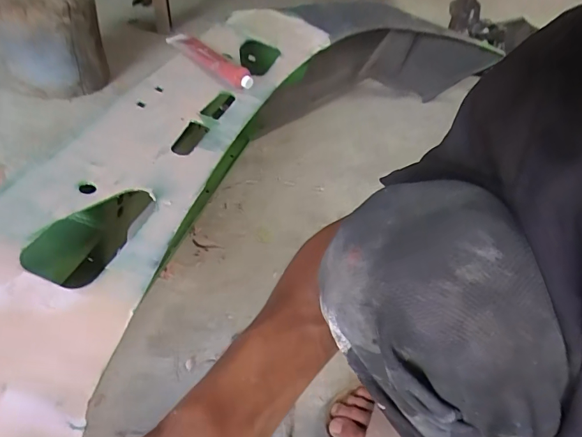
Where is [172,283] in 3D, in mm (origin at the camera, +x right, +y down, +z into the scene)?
(-213, 117, 766)

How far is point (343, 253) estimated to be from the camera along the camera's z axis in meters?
0.232

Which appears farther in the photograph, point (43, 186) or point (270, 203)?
point (270, 203)

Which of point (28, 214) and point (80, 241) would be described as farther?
point (80, 241)

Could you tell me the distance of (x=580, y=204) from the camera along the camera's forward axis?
0.669ft

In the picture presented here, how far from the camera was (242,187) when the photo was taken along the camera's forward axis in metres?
0.950

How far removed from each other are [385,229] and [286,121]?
96.3cm

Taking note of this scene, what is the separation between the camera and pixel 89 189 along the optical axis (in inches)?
17.93

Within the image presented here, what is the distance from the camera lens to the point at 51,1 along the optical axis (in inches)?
40.75

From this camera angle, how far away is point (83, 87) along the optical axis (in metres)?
1.199

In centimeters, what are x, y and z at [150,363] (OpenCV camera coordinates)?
(-21.3, 21.9, 64.3)

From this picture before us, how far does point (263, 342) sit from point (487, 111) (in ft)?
0.631

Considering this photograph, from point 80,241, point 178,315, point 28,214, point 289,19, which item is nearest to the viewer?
point 28,214

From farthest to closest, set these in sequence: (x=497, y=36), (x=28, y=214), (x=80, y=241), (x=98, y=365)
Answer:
(x=497, y=36)
(x=80, y=241)
(x=28, y=214)
(x=98, y=365)

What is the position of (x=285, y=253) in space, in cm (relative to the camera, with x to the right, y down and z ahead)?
(-1.1, 7.0, 85.1)

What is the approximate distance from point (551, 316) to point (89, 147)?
0.475 metres

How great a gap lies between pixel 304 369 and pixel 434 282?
0.120 meters

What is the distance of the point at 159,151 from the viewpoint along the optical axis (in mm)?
525

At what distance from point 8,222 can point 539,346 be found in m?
0.434

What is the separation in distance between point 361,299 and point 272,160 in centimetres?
93.8

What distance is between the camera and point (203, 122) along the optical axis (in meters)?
0.592

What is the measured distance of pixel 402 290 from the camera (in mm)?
195

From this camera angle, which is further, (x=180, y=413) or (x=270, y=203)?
(x=270, y=203)
